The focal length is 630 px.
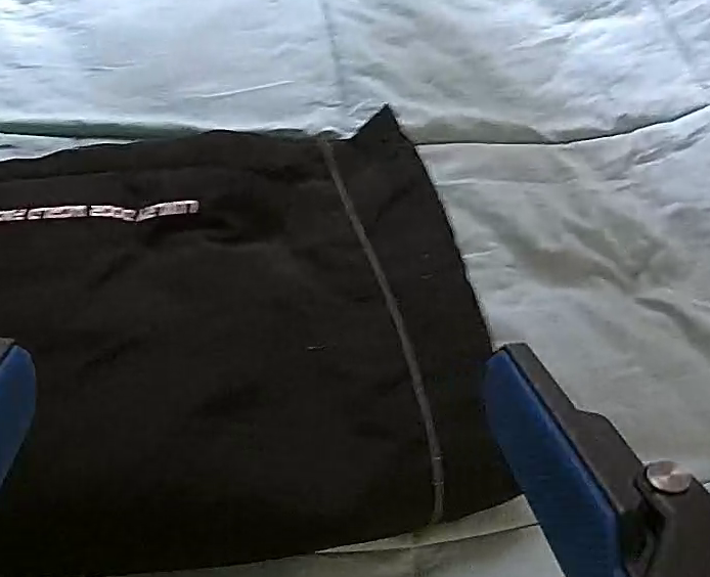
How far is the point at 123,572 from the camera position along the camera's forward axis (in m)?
0.34

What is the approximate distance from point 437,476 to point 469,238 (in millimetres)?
221

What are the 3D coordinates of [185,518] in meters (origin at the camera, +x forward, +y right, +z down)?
(0.344, -0.093, 0.137)

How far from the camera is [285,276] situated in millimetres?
433

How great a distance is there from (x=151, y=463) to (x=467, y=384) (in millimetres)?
204

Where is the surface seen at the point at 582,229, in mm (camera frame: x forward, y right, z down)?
(542, 205, -46)

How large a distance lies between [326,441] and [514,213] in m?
0.28

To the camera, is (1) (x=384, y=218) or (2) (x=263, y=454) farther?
(1) (x=384, y=218)

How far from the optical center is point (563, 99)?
597 mm

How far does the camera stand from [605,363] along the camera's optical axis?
0.49 metres

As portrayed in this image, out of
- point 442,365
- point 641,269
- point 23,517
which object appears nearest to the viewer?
point 23,517

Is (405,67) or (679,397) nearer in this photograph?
(679,397)

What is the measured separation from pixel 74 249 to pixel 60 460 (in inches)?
5.87

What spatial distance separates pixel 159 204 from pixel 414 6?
15.25 inches

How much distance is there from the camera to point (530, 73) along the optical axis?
612 millimetres

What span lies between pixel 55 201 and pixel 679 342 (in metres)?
0.52

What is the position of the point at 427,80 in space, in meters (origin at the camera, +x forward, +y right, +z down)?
(0.607, 0.076, -0.205)

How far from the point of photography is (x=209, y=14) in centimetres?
61.5

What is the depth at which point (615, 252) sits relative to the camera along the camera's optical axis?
21.09 inches

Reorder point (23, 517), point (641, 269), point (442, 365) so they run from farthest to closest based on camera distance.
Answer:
point (641, 269), point (442, 365), point (23, 517)

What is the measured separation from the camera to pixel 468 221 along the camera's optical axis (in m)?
0.54

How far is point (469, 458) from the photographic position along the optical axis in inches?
15.45
